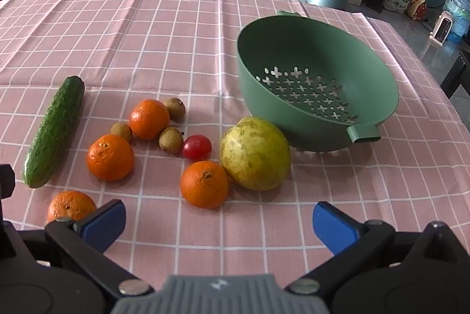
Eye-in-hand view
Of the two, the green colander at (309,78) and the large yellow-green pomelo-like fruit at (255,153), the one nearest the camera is the large yellow-green pomelo-like fruit.
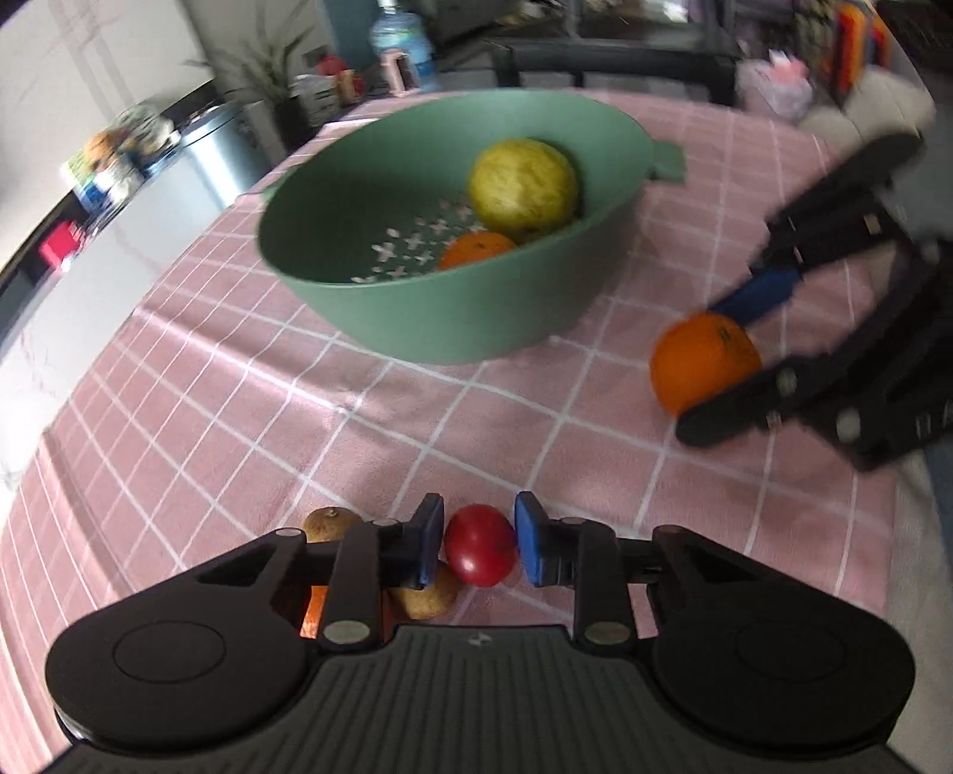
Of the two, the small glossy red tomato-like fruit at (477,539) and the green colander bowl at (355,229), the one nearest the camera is the small glossy red tomato-like fruit.
